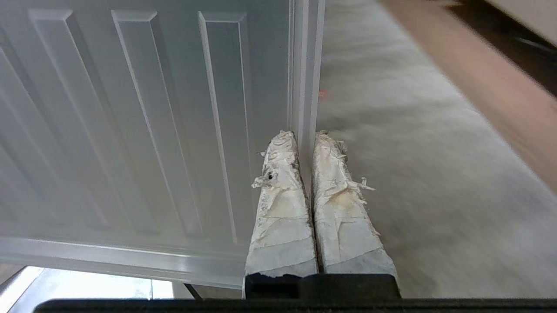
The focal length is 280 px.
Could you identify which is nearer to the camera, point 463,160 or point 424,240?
point 424,240

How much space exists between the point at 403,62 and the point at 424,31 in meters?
0.284

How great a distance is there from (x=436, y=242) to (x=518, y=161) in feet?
1.337

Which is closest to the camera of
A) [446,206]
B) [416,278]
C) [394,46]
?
[416,278]

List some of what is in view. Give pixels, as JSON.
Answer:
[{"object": "ribbed clear lid", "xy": [152, 121]}]

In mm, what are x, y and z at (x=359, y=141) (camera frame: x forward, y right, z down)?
(903, 257, -53)

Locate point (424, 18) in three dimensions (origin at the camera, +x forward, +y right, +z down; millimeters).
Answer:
(1352, 706, -680)

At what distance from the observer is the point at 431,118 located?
951mm

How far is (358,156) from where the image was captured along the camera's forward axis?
0.866 metres

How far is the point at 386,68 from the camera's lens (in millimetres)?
1129

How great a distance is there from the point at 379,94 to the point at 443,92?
236 mm

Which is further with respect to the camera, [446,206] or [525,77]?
[525,77]

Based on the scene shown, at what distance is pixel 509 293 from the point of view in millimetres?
598

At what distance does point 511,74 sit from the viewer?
3.531 feet

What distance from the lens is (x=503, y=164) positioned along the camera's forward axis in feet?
2.715

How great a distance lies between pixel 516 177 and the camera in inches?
31.45

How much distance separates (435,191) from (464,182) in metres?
0.095

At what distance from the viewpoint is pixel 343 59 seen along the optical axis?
1179 mm
